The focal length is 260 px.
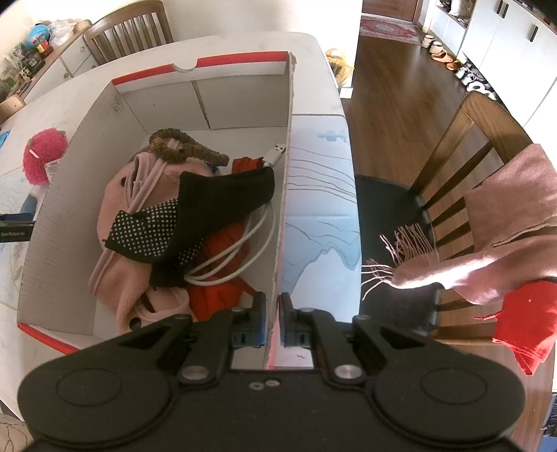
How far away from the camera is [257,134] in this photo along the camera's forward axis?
0.294 metres

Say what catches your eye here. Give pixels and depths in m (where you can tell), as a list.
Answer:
- pink garment [110,203]: 0.213 m
- black dotted sock [195,212]: 0.179 m
- wooden chair [463,167]
- red cloth [522,319]
- white cable [233,275]
- pink scarf [494,236]: 0.325 m

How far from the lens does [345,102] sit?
1.290m

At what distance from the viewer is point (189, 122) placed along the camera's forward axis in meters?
0.292

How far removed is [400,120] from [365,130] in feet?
0.833

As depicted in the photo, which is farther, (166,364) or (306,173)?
(306,173)

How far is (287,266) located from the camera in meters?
0.234

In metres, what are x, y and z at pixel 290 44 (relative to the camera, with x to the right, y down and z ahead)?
(0.030, -0.353, 0.376)

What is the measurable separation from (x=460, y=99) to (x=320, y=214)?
6.348 ft

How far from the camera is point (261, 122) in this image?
11.40 inches

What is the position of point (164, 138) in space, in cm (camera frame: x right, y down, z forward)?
(-10.5, -9.6, 22.0)

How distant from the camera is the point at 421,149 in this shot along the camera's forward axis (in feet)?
3.723

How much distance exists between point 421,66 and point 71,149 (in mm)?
2240

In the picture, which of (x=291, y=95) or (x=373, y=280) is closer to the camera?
(x=291, y=95)

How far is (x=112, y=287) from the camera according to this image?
7.39 inches

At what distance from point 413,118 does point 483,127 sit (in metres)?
1.105

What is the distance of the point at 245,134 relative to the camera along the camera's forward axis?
11.62 inches

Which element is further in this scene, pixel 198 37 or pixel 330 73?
pixel 198 37
